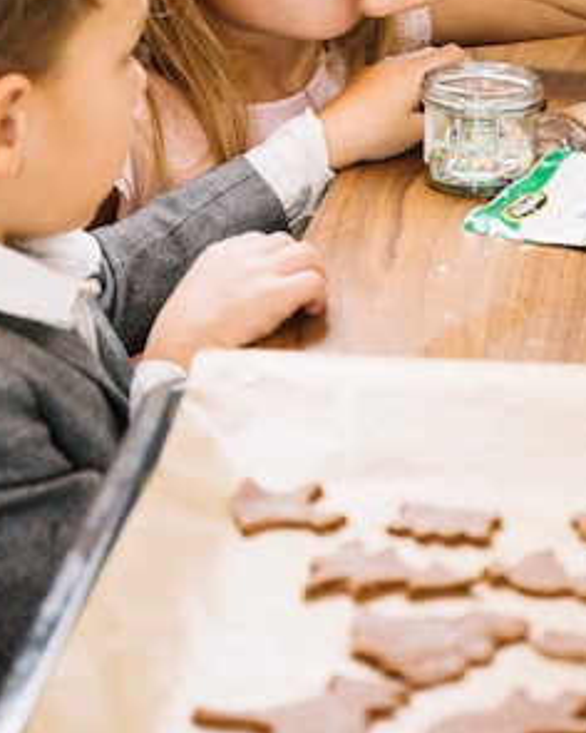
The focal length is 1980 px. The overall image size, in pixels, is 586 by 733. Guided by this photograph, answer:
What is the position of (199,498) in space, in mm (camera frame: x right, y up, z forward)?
(-50, -70, 1055)

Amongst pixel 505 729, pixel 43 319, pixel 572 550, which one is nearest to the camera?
pixel 505 729

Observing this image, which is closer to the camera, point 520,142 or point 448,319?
point 448,319

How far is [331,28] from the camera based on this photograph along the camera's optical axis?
189cm

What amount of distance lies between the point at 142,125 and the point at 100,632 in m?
1.00

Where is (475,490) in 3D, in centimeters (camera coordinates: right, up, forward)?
(10, -7, 107)

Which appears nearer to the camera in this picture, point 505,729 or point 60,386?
point 505,729

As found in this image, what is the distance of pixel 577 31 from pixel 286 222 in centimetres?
55

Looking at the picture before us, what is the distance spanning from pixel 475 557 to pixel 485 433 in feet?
0.47

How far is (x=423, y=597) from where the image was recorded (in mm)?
966

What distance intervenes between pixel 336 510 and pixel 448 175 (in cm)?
62

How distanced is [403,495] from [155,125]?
34.1 inches

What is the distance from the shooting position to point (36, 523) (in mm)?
1084

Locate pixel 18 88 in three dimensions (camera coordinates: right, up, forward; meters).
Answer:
(-0.17, 0.17, 1.20)

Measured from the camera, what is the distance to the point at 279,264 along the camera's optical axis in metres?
1.37

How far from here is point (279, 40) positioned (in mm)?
2014

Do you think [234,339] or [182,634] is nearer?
[182,634]

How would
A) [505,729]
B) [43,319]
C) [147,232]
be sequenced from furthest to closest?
[147,232]
[43,319]
[505,729]

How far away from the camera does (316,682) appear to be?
0.90 metres

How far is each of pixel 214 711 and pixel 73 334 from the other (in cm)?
45

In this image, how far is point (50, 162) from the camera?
124 centimetres

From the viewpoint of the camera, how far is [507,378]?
1191mm

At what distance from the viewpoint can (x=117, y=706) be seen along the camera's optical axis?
34.0 inches
